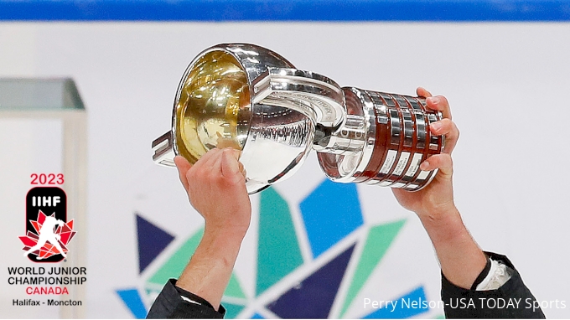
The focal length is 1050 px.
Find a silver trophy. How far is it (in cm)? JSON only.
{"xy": [296, 121], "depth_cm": 156.0}
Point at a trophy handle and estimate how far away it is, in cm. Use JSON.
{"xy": [302, 95], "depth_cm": 146.6}
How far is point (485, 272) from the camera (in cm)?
171.6
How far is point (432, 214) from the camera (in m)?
1.743
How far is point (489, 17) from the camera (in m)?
2.162
